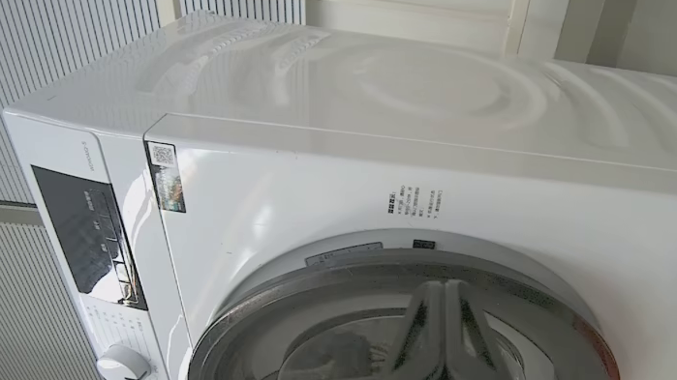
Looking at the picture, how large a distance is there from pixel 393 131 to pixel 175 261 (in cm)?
23.8

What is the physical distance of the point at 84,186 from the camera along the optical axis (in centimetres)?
45.8

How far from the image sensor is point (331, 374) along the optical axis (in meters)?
0.53

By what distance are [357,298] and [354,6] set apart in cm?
87.8

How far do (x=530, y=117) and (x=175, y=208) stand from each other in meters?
0.34

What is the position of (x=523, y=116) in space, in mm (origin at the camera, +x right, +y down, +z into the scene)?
(185, -75, 464)

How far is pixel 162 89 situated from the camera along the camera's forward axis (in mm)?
490

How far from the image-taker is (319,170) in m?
0.39

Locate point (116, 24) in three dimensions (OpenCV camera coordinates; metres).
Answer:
(-0.524, -0.394, 1.264)

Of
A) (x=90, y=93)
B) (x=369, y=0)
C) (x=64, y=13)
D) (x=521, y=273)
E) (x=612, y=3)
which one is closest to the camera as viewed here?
(x=521, y=273)

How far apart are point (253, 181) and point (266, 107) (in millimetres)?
85

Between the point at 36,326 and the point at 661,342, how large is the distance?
207.2 centimetres

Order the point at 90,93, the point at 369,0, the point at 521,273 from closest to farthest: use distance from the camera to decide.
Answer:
the point at 521,273 < the point at 90,93 < the point at 369,0

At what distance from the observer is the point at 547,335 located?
1.315 ft

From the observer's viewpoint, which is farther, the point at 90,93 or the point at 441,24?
the point at 441,24

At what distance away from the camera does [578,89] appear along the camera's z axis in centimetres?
54.7

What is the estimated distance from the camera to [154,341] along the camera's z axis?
54.8cm

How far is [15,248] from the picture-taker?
1.71 metres

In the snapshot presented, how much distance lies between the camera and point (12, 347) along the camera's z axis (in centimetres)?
198.5

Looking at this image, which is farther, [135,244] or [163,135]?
[135,244]

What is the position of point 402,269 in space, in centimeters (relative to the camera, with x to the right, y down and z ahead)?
(5.0, 6.4, 37.5)

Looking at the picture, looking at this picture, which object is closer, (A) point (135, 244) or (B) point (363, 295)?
(B) point (363, 295)

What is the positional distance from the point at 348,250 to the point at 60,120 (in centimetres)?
25.8
